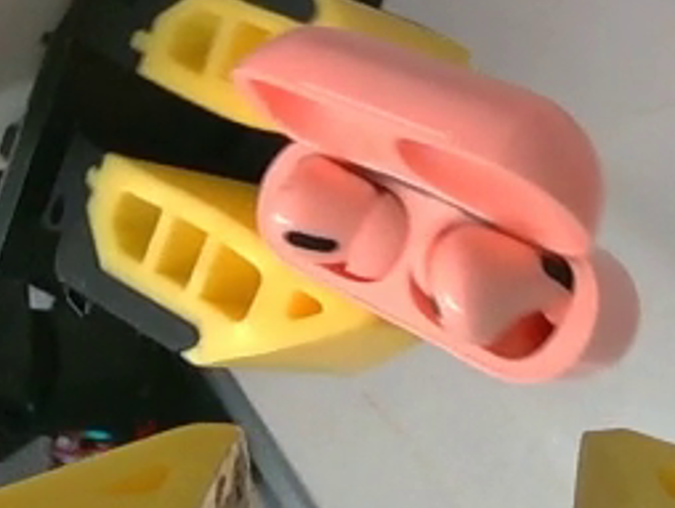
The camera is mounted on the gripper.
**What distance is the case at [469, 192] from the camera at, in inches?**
5.5 inches

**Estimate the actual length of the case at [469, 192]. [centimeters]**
6.4 centimeters

